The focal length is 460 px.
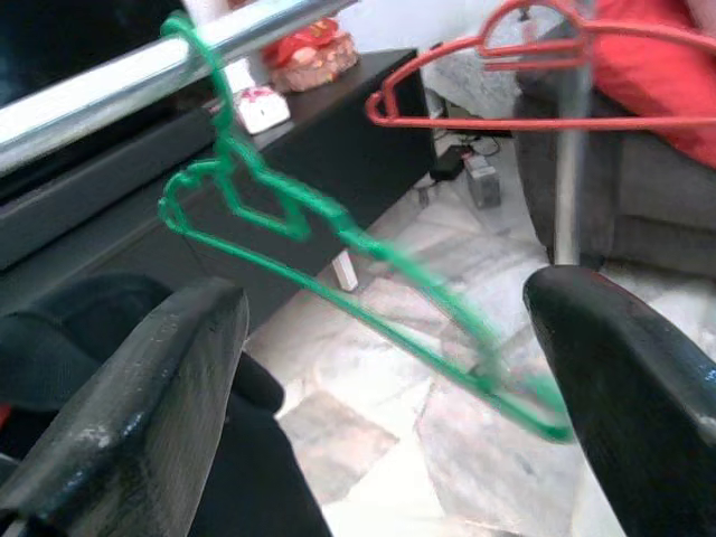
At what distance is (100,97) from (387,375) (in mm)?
927

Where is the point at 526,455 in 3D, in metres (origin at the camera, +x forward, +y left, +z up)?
(0.838, -0.294, -0.352)

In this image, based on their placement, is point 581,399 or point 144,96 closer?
point 581,399

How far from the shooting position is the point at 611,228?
97.6cm

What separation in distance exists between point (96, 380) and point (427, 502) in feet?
2.859

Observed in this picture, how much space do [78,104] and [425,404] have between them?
892mm

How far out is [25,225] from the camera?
2.607ft

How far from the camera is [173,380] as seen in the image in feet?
0.210

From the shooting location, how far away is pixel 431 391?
98.6cm

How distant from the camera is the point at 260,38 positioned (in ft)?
0.755

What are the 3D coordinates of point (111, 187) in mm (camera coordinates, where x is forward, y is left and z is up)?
(859, 482, 146)

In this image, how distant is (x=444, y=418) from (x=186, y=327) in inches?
36.66

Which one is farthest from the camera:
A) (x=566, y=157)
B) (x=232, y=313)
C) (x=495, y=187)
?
(x=495, y=187)

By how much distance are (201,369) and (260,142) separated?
873mm

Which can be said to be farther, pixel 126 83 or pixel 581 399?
pixel 126 83

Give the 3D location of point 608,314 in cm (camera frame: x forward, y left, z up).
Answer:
(7.6, -4.0, -0.8)

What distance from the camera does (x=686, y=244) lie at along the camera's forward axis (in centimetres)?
89.7

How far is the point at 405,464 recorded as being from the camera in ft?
2.885

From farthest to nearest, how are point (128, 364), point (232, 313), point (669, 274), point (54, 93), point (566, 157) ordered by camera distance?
point (669, 274), point (566, 157), point (54, 93), point (232, 313), point (128, 364)

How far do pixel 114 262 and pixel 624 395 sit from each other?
2.699ft

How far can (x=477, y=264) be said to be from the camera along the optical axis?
1260mm

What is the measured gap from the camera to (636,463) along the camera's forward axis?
0.068 meters

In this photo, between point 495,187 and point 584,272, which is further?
point 495,187
